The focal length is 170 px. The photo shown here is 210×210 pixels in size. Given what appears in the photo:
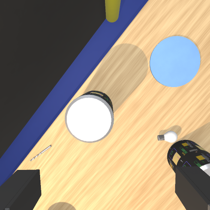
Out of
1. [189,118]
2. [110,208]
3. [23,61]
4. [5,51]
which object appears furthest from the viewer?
[23,61]

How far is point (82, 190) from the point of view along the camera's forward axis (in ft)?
1.273

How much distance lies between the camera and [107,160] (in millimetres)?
375

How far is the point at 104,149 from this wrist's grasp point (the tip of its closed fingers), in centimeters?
27.1

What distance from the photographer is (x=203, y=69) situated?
34.0 centimetres

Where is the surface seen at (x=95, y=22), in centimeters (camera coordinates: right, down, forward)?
(-5.5, -49.9, 102.2)

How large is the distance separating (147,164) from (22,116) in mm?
927

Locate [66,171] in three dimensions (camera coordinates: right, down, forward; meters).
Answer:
(-0.087, 0.151, 0.382)

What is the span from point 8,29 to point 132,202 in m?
0.522

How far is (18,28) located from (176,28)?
15.95 inches

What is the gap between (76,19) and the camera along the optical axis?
752mm

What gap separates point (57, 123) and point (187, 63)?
0.295 m

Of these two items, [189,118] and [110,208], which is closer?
[189,118]

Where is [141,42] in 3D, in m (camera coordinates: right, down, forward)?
(0.072, -0.124, 0.336)

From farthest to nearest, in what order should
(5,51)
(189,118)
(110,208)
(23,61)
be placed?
(23,61) → (5,51) → (110,208) → (189,118)

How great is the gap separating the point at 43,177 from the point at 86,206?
12.0 cm

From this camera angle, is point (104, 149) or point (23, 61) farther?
point (23, 61)

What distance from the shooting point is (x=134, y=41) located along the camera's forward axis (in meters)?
0.336

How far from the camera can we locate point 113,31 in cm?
116.8

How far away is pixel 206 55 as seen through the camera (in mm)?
336

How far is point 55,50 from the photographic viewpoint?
0.784 meters

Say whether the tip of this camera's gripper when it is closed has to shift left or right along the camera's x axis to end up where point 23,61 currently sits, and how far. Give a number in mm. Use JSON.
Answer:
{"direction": "left", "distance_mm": 295}

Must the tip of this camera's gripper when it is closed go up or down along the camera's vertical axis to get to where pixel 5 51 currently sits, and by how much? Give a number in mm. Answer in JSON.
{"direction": "up", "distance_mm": 199}

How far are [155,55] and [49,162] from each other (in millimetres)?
325

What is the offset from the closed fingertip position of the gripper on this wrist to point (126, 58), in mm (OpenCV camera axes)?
(41, -140, 237)

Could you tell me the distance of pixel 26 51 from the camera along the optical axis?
579mm

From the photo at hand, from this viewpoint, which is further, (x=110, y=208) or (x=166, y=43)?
(x=110, y=208)
